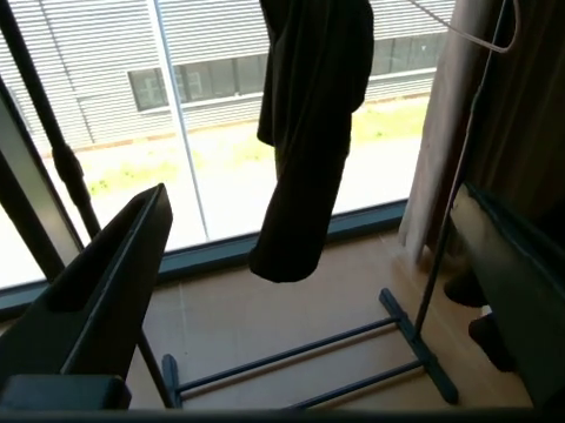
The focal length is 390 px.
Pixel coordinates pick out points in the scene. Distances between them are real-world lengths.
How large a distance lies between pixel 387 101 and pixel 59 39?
3.432ft

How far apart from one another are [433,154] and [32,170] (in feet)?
3.911

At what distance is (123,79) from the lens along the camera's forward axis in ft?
3.785

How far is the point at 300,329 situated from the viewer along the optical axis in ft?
4.211

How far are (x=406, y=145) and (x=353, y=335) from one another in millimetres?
767

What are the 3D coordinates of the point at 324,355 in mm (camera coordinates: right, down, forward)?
(131, 455, 1212)

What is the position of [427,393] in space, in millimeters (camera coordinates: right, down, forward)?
(423, 529, 1111)

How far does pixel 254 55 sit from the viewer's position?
122.2 centimetres

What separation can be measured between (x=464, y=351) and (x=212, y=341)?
80.6cm

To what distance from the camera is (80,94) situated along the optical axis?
45.21 inches

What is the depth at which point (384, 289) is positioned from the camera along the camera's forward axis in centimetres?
136.1

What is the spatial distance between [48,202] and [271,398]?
878mm

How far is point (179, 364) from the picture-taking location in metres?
1.207

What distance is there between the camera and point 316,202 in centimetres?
55.3

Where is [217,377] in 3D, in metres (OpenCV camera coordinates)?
(-0.196, 0.499, 1.154)

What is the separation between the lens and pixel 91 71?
1.116 m

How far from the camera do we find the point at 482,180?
127.2cm

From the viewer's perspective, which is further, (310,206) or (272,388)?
(272,388)

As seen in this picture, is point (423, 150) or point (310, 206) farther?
point (423, 150)

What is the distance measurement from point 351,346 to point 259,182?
2.249 ft
